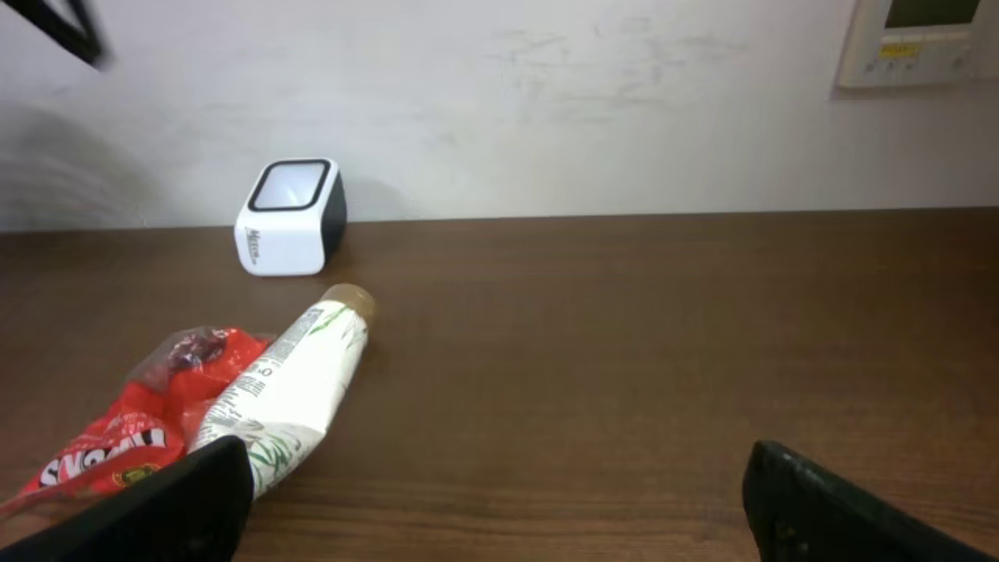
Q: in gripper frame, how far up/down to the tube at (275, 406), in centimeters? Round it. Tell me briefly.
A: It's 12cm down.
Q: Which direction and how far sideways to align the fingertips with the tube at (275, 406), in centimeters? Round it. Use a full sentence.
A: The off-center distance of the tube at (275, 406) from the gripper centerline is 13cm left.
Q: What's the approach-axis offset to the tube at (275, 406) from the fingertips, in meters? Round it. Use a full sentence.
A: In the pointing direction, the distance still to close between the jaws and the tube at (275, 406) is 0.17m.
